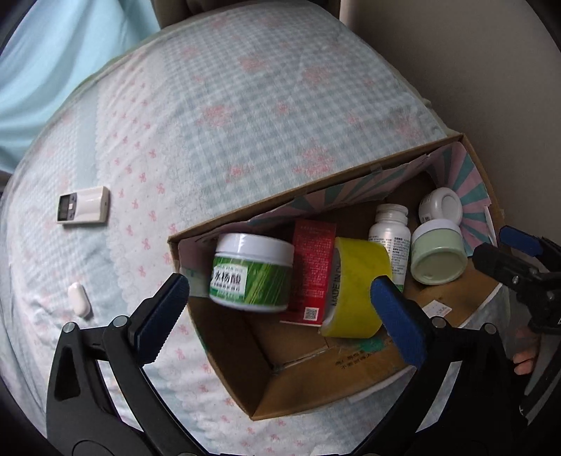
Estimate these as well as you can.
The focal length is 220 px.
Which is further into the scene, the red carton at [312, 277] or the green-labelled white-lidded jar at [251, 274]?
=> red carton
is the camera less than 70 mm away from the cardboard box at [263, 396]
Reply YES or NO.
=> NO
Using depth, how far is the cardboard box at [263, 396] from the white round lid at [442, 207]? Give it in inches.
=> 10.8
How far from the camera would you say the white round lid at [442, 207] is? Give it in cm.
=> 19.7
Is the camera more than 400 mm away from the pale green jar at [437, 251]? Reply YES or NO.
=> NO
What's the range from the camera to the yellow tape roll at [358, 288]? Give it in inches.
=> 5.9
